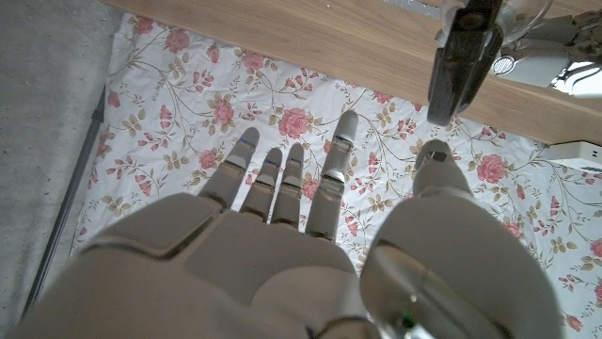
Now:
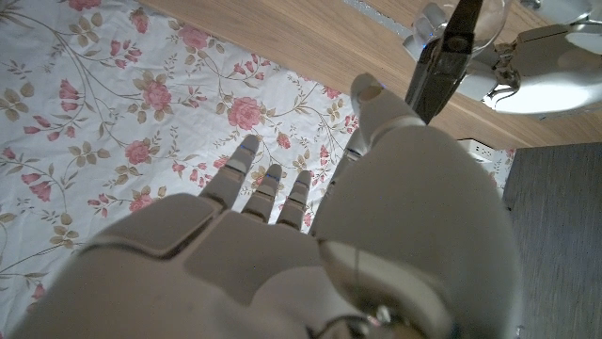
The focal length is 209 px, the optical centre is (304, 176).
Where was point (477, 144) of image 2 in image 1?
[594, 148]
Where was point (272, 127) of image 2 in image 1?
[319, 135]
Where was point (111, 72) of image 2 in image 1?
[193, 96]
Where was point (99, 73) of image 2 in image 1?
[185, 98]
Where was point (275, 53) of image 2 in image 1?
[321, 64]
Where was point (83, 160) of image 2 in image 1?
[171, 165]
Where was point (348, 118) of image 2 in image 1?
[401, 122]
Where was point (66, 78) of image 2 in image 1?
[164, 104]
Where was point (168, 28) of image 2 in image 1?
[234, 56]
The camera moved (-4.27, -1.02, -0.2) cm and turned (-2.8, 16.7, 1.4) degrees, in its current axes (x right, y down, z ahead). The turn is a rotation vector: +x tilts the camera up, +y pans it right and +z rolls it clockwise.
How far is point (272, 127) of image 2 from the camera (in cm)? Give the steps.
In image 1: (319, 135)
Lens distortion: small
Without the rotation = (319, 135) rotated by (2.8, -16.7, -1.4) degrees = (256, 124)
Parallax in x = 256 − 272 = -16 px
Pixels from centre = 256 − 304 = -48 px
Depth = (focal length × move right − pixels from centre × move ahead) / parallax = (209 × (-4.27) − (-48) × (-0.2)) / (-16) = (-892.43 − 9.6) / (-16) = -902.03 / (-16) = 56.4 cm
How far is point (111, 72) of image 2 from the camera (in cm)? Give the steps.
In image 1: (193, 96)
Lens distortion: small, but non-square pixels can throw off triangulation
Estimated depth ≈ 44.4 cm
